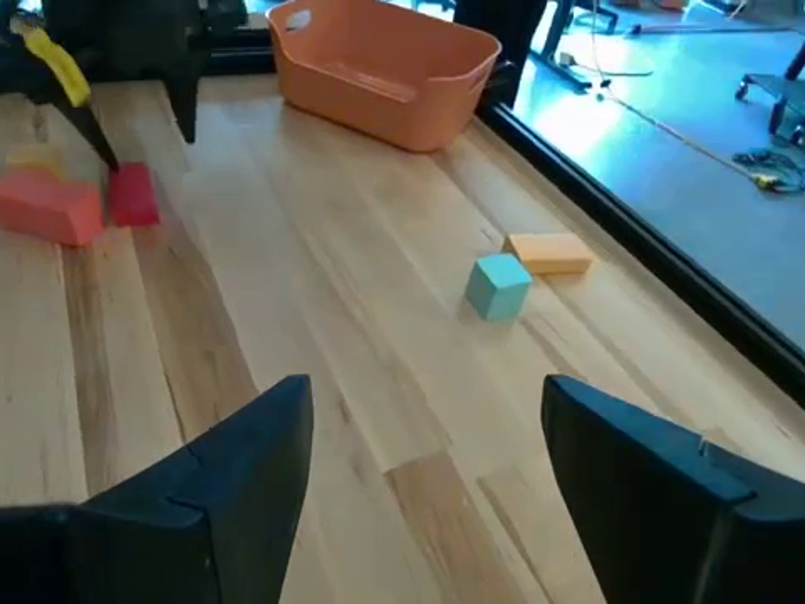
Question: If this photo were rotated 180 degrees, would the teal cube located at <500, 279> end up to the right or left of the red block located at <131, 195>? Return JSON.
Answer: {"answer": "left"}

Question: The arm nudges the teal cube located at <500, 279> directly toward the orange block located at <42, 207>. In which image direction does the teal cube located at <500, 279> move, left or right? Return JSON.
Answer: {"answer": "left"}

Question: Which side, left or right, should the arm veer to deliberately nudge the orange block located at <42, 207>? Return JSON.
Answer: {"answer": "left"}

